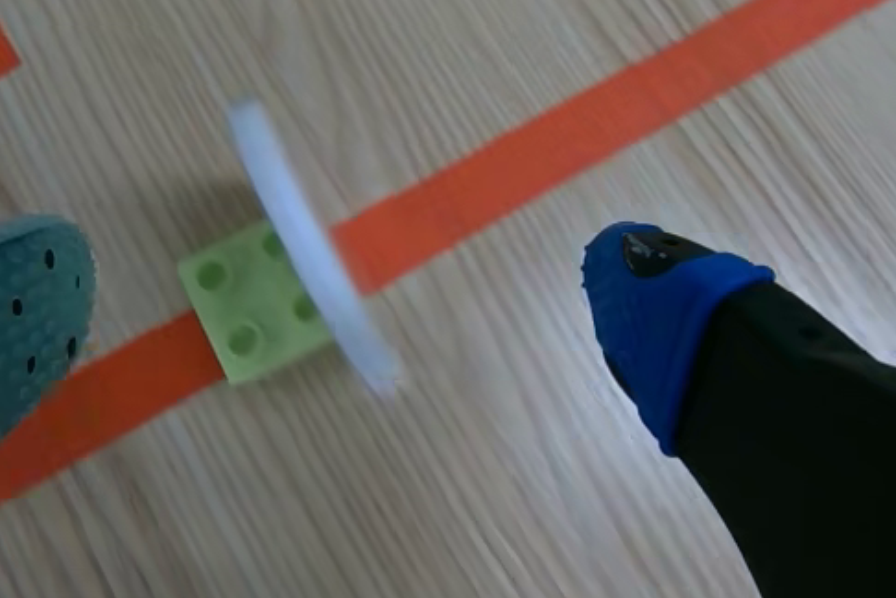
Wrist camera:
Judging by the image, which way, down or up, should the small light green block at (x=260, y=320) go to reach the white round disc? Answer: up
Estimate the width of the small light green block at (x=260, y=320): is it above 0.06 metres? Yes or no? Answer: no
